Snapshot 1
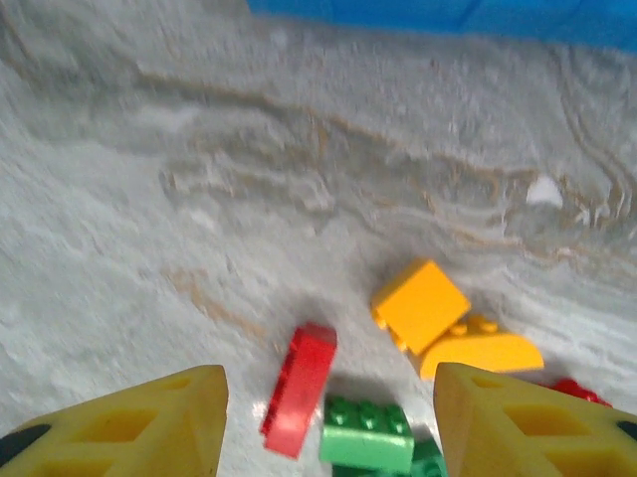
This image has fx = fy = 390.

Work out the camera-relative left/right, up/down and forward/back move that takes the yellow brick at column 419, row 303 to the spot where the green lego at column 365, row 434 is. Left 2.7 centimeters; down 6.8 centimeters; forward 0.2 centimeters.
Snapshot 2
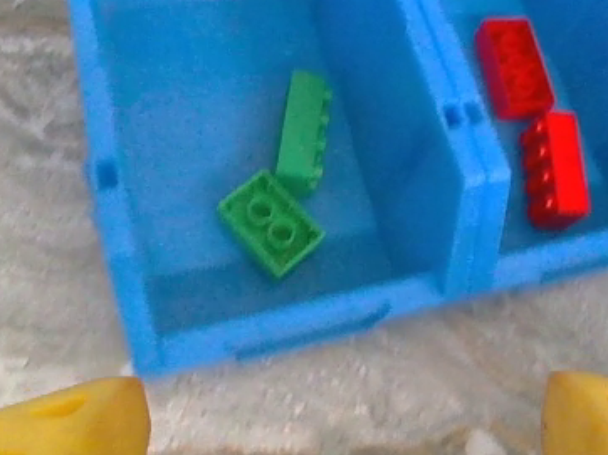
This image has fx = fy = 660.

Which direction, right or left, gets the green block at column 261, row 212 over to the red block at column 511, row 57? Right.
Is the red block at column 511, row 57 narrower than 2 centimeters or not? No.
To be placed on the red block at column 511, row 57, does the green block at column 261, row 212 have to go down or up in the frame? Up.
